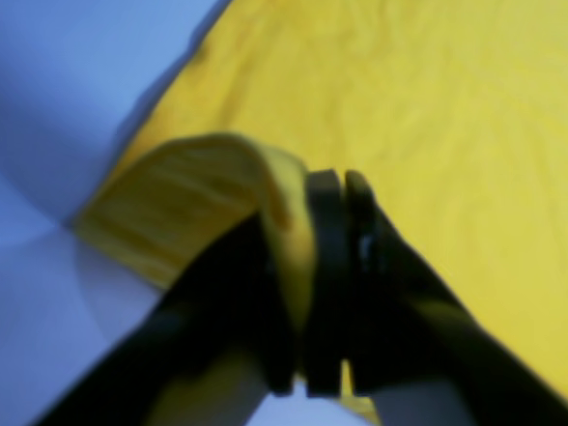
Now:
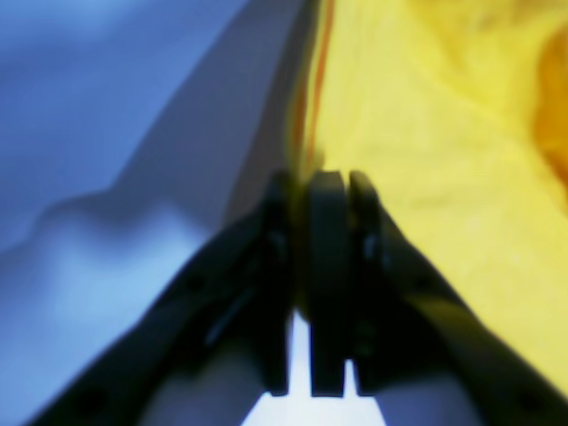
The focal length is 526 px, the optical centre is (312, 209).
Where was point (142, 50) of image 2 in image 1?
[24, 208]
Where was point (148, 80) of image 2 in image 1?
[29, 227]
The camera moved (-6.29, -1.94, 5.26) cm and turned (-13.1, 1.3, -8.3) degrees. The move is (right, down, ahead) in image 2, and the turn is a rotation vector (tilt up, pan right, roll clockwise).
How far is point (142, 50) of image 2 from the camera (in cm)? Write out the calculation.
Same point in image 1: (24, 208)
Lens distortion: small
Corrected for the turn = (24, 208) rotated by (13.1, -1.3, 8.3) degrees = (10, 40)
Disparity in x = 10 - 142 = -132 px
Pixels from centre = 10 - 312 = -302 px
Depth = (focal length * move right - pixels from centre * move ahead) / disparity = (526 * (-6.29) - (-302) * 5.26) / (-132) = (-3308.54 - (-1588.52)) / (-132) = -1720.02 / (-132) = 13.0 cm
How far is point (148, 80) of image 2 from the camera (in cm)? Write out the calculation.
Same point in image 1: (29, 227)
Lens distortion: small
Corrected for the turn = (29, 227) rotated by (13.1, -1.3, 8.3) degrees = (15, 61)
Disparity in x = 15 - 148 = -133 px
Pixels from centre = 15 - 312 = -297 px
Depth = (focal length * move right - pixels from centre * move ahead) / disparity = (526 * (-6.29) - (-297) * 5.26) / (-133) = (-3308.54 - (-1562.22)) / (-133) = -1746.32 / (-133) = 13.1 cm
